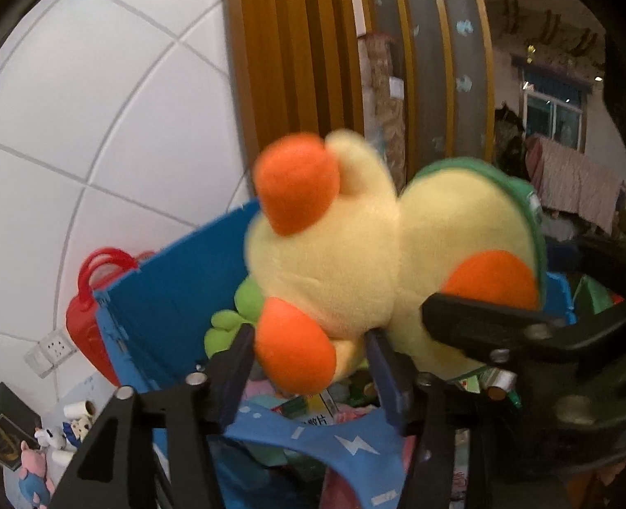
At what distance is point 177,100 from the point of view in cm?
47.1

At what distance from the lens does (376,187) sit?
0.10 metres

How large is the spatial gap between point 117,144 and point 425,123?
1.30 meters

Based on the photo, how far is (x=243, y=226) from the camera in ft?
1.56

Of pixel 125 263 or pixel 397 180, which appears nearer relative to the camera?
pixel 125 263

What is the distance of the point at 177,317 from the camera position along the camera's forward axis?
0.39 metres

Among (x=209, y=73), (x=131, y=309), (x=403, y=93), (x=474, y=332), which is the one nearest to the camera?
(x=474, y=332)

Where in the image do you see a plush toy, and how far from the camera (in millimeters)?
(351, 255), 96 millimeters

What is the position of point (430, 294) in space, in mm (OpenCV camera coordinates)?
(45, 15, 89)

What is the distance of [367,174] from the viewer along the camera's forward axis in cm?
9.5

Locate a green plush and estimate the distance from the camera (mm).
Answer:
[232, 321], 426 mm

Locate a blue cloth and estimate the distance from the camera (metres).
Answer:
(334,440), 0.152 metres

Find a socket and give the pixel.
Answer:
[49, 353]

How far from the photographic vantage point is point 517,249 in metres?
0.07

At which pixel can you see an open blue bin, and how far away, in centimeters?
(174, 284), 37.6 centimeters

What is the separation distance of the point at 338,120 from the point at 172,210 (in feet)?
1.85

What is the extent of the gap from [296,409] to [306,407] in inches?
0.47

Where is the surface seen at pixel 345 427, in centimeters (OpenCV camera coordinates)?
(2.7, 13.6, 16.5)

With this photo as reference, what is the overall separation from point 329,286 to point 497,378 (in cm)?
28.2

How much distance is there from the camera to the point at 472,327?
6.4 centimetres

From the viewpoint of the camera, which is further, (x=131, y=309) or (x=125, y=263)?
(x=125, y=263)

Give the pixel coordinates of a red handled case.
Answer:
[92,312]

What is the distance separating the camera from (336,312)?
0.10 m
